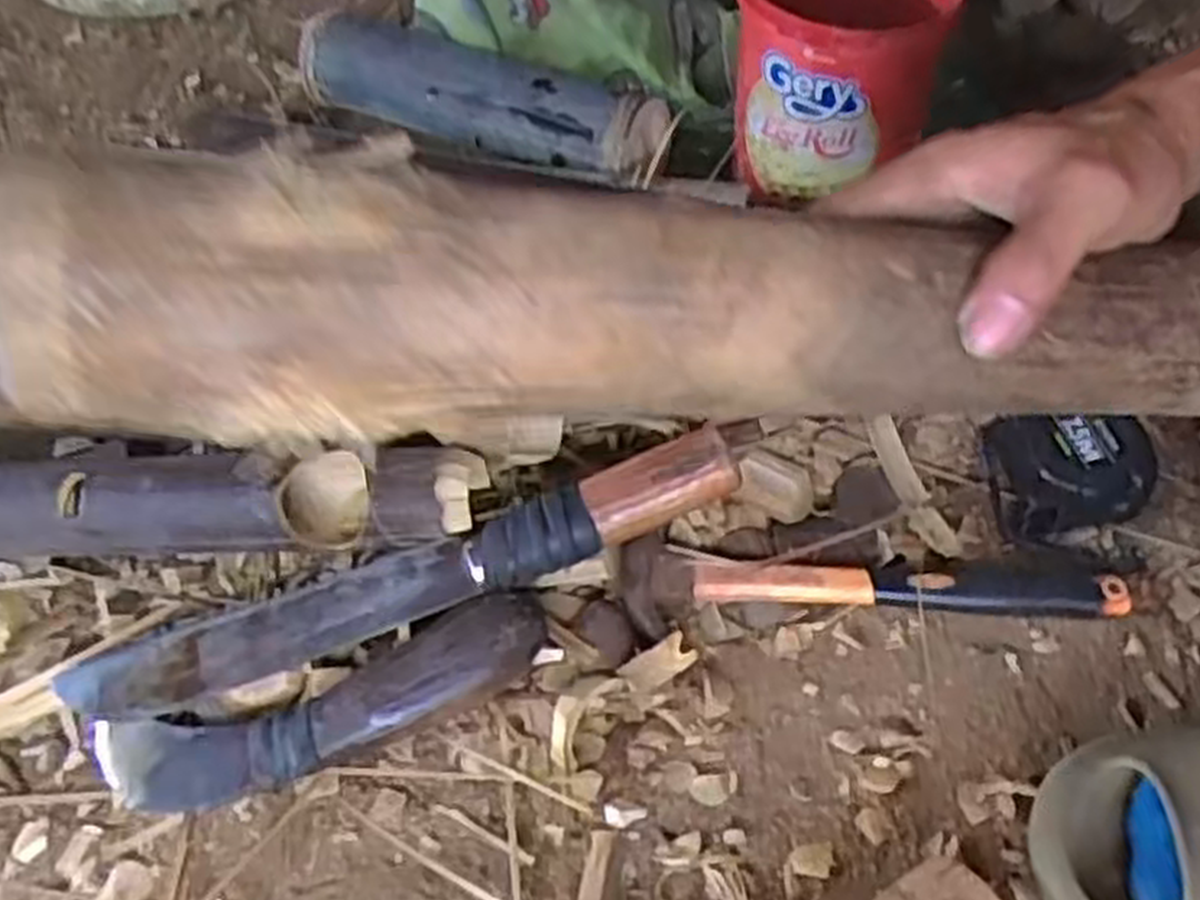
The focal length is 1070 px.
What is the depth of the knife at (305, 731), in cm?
51.5
